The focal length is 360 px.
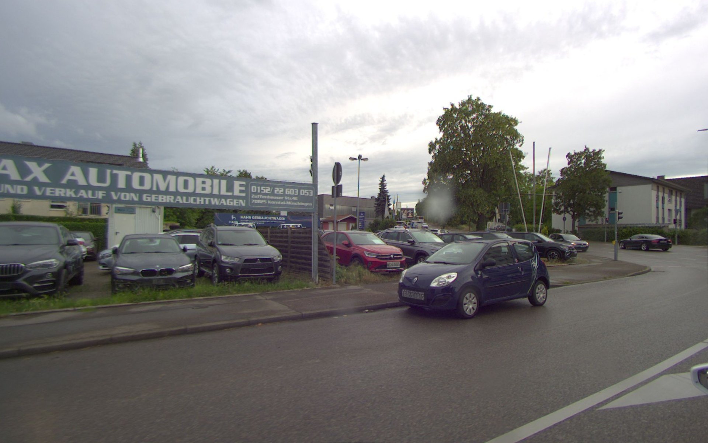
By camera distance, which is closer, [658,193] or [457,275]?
[457,275]

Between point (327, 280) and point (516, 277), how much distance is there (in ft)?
16.2

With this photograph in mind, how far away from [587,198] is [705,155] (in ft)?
46.1

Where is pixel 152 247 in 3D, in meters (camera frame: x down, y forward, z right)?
(0.65, 10.71, -6.03)

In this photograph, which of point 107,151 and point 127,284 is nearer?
point 127,284

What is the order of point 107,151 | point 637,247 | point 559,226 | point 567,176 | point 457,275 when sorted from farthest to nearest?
point 559,226
point 567,176
point 107,151
point 637,247
point 457,275

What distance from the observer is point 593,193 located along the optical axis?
5032 centimetres

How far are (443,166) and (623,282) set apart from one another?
28.1 m

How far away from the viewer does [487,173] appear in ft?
138

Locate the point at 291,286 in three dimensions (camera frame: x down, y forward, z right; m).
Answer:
(1.59, 9.59, -1.73)

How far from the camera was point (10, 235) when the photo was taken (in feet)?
31.2

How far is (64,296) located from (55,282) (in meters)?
0.59

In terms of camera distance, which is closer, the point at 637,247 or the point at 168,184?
the point at 168,184

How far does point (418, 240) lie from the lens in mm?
13954

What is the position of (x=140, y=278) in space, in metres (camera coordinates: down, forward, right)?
(1.15, 8.00, -4.76)

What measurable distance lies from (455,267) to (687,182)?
275ft

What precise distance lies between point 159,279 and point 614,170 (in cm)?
6123

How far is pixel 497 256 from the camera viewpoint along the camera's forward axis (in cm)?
792

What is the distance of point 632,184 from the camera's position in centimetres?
5057

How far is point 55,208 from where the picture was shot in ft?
100

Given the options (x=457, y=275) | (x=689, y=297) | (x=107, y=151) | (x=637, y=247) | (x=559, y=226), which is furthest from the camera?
(x=559, y=226)

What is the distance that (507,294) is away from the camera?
7.47 meters

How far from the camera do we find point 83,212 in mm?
30692
